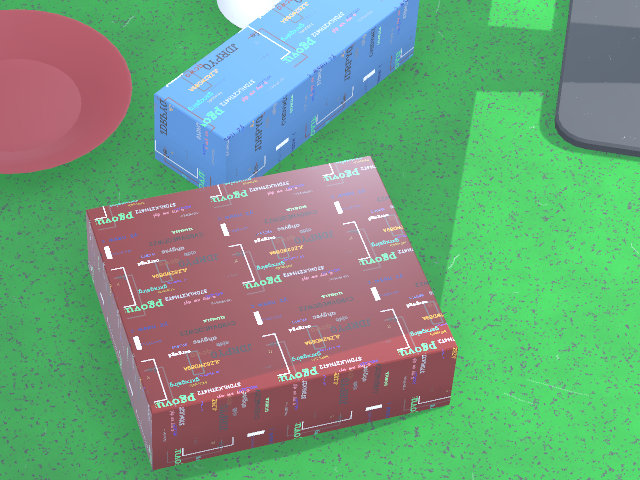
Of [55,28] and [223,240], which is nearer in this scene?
[223,240]

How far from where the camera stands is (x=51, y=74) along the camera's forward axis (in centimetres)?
157.3

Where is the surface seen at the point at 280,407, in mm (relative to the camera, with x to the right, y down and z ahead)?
(-25, 106, 1330)

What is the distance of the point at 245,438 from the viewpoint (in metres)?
1.343

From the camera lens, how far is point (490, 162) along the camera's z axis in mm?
1539

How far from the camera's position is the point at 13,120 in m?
1.538

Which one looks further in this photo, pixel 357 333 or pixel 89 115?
pixel 89 115

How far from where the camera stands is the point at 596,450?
1366 mm

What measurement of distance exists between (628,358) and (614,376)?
0.019 metres

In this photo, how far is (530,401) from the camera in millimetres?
1391

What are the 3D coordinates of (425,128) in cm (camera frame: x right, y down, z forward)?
(7.8, -8.3, 155.9)

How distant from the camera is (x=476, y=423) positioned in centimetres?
137.7

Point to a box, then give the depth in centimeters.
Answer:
[277,85], 148.7 centimeters

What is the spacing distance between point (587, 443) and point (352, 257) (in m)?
0.196

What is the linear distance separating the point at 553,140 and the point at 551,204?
6.6 centimetres

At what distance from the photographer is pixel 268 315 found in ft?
4.432

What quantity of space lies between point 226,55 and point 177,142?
0.240ft

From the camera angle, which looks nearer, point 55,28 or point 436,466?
point 436,466
